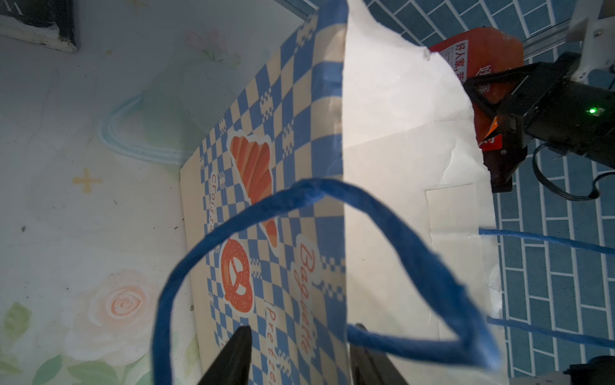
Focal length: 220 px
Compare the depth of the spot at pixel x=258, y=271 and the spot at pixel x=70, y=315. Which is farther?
the spot at pixel x=70, y=315

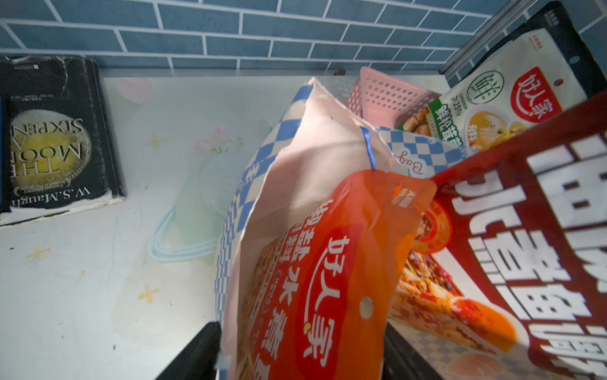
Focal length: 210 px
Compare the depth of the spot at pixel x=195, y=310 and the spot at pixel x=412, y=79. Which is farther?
the spot at pixel x=412, y=79

